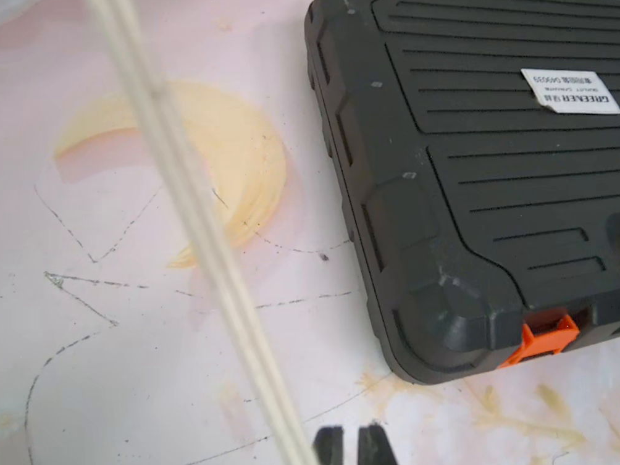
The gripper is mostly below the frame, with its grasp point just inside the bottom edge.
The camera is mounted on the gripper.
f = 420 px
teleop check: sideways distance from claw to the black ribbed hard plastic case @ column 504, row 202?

right by 86 millimetres

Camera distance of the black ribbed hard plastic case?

232 millimetres

